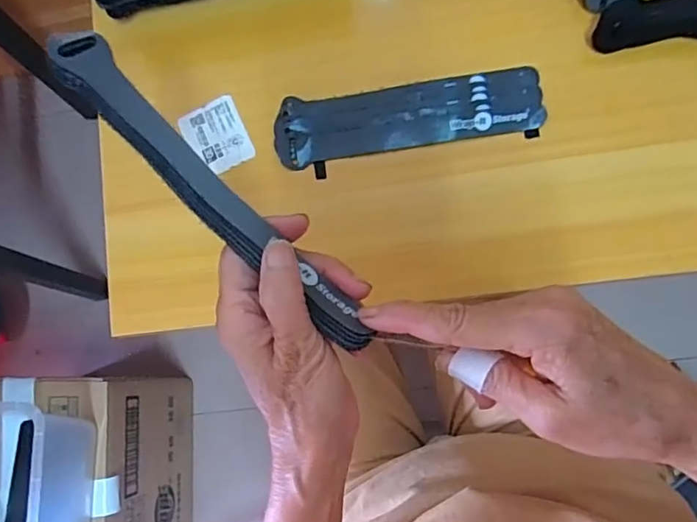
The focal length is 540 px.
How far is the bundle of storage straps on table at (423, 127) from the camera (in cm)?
41.4
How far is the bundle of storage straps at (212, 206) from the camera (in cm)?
25.3
